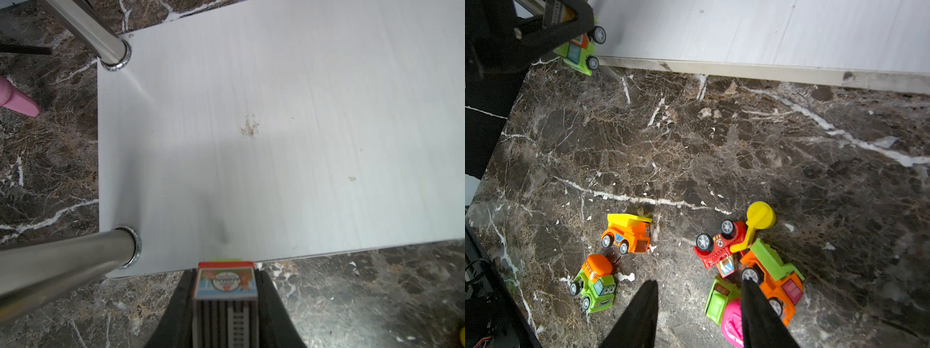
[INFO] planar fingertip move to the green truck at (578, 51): 11.0 centimetres left, then 9.5 centimetres up.
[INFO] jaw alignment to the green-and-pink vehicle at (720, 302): 1.7 centimetres right, then 6.1 centimetres down.
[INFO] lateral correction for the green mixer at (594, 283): Left.
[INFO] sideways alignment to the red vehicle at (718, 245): 1.7 centimetres right.
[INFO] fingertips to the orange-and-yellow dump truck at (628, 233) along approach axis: 9.6 centimetres.
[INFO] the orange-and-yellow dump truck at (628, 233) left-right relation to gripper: Left.
